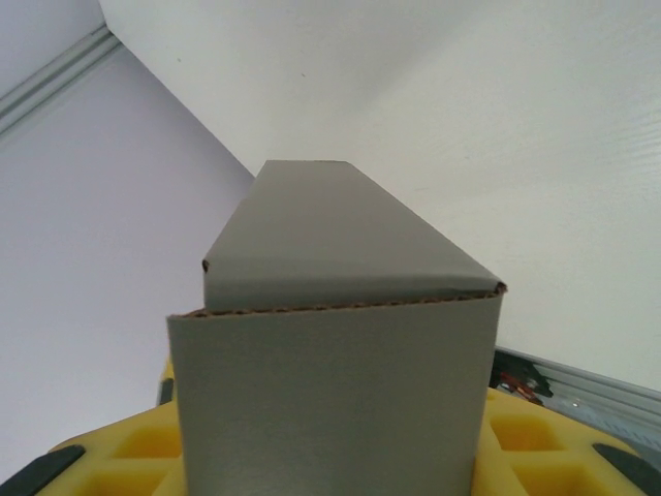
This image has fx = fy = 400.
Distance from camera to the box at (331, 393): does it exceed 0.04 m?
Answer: yes
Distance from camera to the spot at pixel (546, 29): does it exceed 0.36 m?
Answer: no
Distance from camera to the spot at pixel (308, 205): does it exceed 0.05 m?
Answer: yes
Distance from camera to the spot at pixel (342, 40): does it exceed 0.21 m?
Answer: yes
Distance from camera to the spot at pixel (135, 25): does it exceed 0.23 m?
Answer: yes
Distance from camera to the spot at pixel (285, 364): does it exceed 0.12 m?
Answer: no
